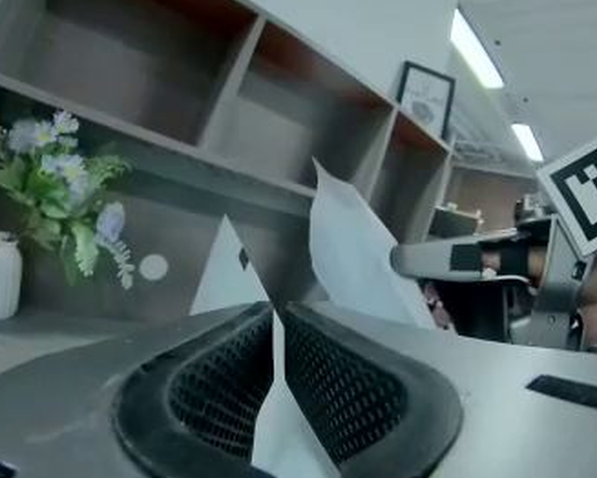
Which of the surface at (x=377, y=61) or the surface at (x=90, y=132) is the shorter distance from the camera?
surface at (x=90, y=132)
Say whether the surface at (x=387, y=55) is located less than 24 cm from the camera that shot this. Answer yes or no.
No.
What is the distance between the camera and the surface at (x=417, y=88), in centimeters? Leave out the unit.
62.6
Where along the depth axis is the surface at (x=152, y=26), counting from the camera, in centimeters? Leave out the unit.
30.9
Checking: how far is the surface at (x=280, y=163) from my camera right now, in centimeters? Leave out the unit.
53.1
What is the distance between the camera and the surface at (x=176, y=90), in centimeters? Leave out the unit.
37.3
